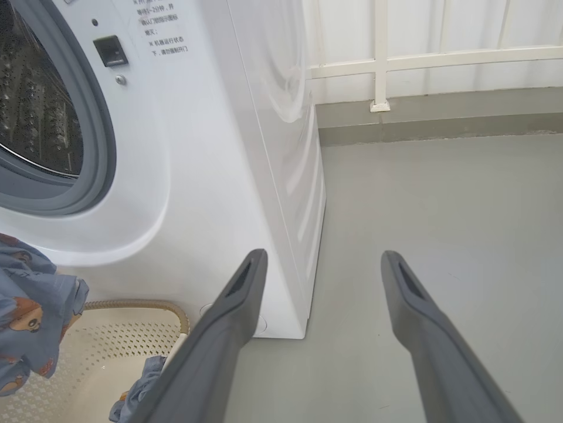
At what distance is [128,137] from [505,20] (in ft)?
3.55

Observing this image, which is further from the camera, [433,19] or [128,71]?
[433,19]

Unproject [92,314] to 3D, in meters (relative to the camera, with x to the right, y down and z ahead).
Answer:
(-0.301, 0.164, 0.489)

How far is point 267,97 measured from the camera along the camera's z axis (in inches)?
12.51

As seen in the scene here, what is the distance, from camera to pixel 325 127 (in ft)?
3.21

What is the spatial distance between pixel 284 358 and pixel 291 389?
0.05 metres

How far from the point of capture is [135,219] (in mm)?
374

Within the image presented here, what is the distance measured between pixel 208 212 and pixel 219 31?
6.70 inches

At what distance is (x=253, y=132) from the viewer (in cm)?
28.0

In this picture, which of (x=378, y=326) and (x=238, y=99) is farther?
(x=378, y=326)

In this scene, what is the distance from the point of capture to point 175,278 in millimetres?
415

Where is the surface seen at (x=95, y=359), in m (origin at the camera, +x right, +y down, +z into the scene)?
(-0.321, 0.256, 0.528)

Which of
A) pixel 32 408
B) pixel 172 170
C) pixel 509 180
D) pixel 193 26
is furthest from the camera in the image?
pixel 509 180

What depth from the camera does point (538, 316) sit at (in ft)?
1.37

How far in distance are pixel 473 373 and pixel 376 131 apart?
0.98 meters

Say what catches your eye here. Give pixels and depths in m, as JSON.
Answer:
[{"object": "washing machine", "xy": [204, 176], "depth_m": 0.288}, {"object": "basket", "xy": [116, 352], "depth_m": 0.530}]

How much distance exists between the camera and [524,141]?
81.8 centimetres

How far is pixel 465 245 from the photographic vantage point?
564 millimetres
